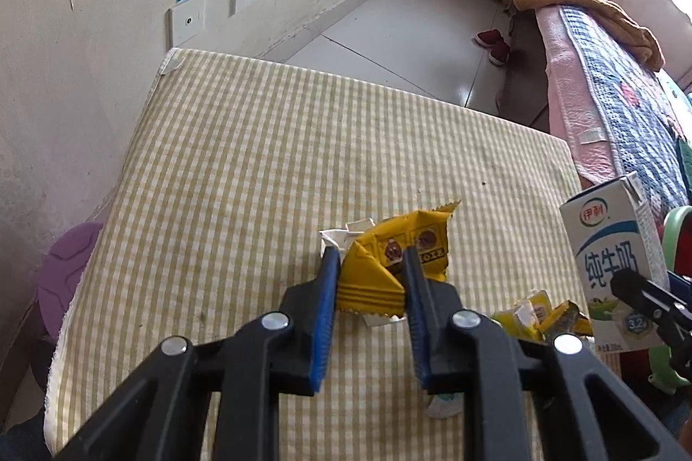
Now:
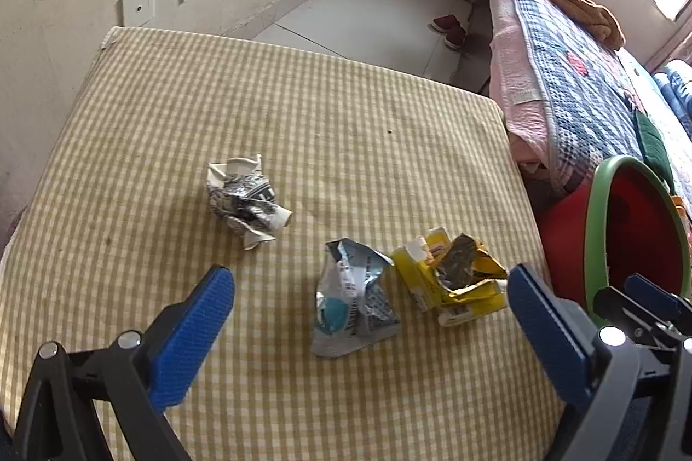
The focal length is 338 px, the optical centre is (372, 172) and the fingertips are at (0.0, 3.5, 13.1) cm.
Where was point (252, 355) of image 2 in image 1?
[371, 424]
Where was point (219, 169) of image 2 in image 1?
[331, 237]
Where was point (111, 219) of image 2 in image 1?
[203, 291]
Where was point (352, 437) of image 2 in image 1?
out of view
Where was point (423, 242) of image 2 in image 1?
[530, 306]
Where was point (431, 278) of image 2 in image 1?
[539, 342]
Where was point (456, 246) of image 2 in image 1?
[562, 313]
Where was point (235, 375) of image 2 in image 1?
[355, 445]
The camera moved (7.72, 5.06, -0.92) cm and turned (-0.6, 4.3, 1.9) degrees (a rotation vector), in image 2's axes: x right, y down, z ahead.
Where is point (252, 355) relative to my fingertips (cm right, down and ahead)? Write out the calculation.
Same point in image 1: (371, 424)
Lens distortion: too large to triangulate
Depth ≈ 20.6 cm
Right of the camera ≈ -8.6 cm
Down from the camera ≈ 13.2 cm
From the fingertips = (right, down, depth) - fingertips = (-8.6, 13.2, 20.6) - (0.0, 3.5, 13.1) = (-8.6, 9.7, 7.5) cm
Between the fingers? no
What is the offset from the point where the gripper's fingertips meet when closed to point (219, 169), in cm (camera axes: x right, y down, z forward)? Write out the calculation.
Same point in image 1: (331, 237)
Lens distortion: too large to triangulate
Depth ≈ 25.4 cm
Right of the camera ≈ -12.4 cm
Down from the camera ≈ -0.2 cm
From the fingertips = (right, down, depth) - fingertips = (-12.4, -0.2, 25.4) - (0.0, 3.5, 13.1) = (-12.4, -3.7, 12.3) cm
Between the fingers? no
